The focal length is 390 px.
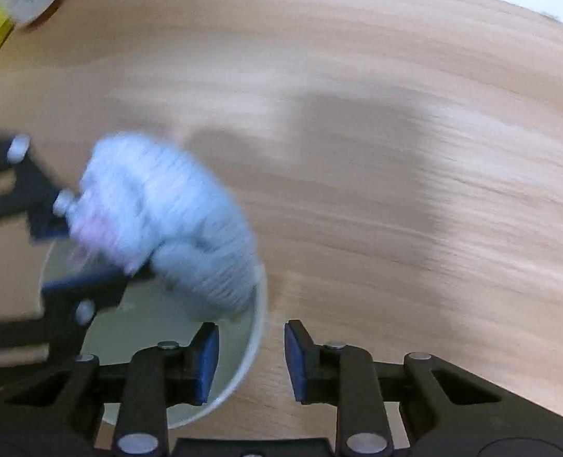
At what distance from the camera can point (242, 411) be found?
0.202 metres

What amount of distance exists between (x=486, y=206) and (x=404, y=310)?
0.268 feet

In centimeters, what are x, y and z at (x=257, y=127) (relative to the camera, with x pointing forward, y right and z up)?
(25.1, -1.5, 6.7)

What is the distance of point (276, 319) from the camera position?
0.215 metres

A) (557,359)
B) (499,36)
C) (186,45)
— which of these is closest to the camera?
(557,359)

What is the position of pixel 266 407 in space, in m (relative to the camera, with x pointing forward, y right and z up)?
(0.201, -0.008, -0.101)

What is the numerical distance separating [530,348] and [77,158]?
34.3 cm

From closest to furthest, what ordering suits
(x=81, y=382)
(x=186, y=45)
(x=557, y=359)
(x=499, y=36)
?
(x=81, y=382)
(x=557, y=359)
(x=499, y=36)
(x=186, y=45)

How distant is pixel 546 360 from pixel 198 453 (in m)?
0.216

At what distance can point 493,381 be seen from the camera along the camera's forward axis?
183mm

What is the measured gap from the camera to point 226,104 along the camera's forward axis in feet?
0.854

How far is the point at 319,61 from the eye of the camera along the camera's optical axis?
25.7 centimetres

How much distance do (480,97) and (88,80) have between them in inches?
12.45

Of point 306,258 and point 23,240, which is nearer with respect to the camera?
point 306,258

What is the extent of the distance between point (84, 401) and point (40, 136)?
30.5 cm

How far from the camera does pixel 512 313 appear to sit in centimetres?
19.2

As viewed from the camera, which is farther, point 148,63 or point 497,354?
point 148,63

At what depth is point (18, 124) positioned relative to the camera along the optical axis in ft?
0.992

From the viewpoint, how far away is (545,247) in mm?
197

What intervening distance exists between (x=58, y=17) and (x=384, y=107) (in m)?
0.371

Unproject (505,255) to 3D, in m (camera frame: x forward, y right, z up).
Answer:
(0.201, 0.132, -0.015)

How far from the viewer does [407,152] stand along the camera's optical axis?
0.749 feet
